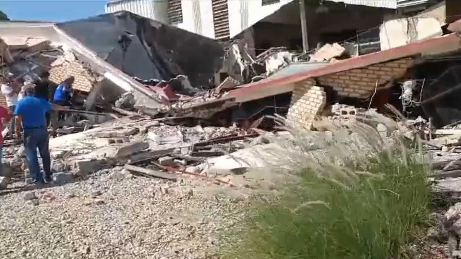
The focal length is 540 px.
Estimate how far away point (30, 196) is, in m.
8.133
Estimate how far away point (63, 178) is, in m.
9.148
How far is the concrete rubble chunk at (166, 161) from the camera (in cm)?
960.9
